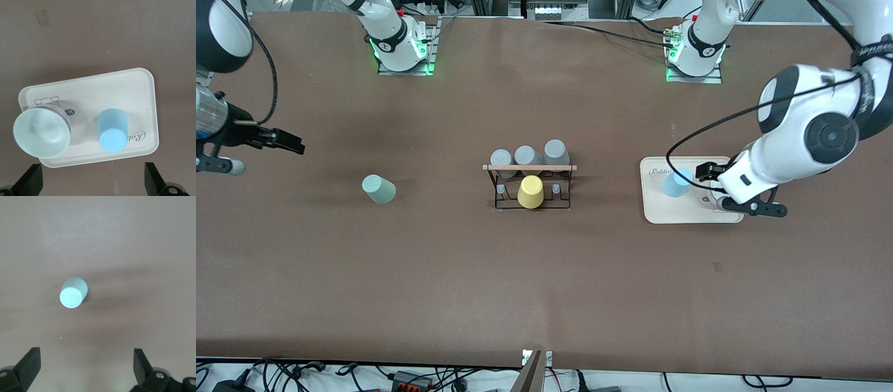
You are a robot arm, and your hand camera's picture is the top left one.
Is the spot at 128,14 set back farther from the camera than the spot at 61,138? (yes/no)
no

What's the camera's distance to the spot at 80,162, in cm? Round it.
45

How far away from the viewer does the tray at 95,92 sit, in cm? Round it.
39

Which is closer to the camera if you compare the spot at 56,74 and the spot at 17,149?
spot at 56,74

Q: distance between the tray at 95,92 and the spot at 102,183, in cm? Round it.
26

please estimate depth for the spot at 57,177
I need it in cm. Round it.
47

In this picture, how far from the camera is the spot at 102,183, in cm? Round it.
47

